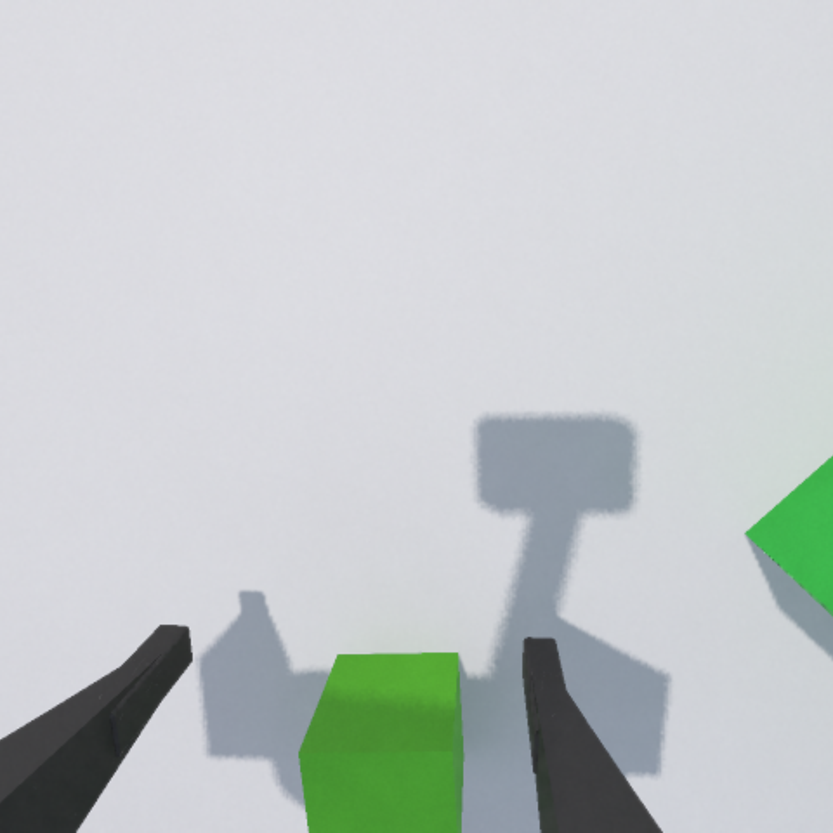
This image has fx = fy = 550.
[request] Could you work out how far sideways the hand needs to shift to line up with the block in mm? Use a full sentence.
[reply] The side-to-side move that centers the gripper on the block is 7 mm to the right.
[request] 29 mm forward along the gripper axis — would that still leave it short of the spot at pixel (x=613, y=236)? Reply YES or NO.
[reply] YES
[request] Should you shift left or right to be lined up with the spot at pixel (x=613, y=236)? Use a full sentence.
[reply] In the photo, the spot at pixel (x=613, y=236) is found to the right of the gripper.
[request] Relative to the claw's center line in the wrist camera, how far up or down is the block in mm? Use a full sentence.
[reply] The up/down move of the end effector in its own frame that lines it up with the block is 28 mm down.
